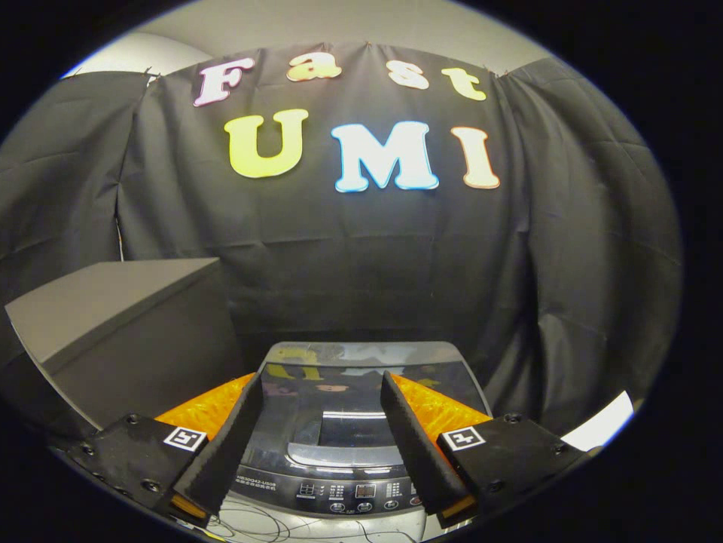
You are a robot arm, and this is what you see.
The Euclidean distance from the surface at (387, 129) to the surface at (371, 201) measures three hundred twenty-two millimetres.
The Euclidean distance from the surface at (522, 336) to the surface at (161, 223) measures one thousand five hundred thirty-one millimetres.
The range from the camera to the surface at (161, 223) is six hundred seventy-one millimetres.
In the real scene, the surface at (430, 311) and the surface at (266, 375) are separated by six hundred eighty-one millimetres, point to point.
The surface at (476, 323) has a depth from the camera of nine hundred twenty-four millimetres.
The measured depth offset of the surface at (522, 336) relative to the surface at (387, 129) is one hundred twenty-nine millimetres.
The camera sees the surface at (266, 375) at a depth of three hundred fifty-four millimetres.
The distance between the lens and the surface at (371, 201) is seven hundred ninety-two millimetres.
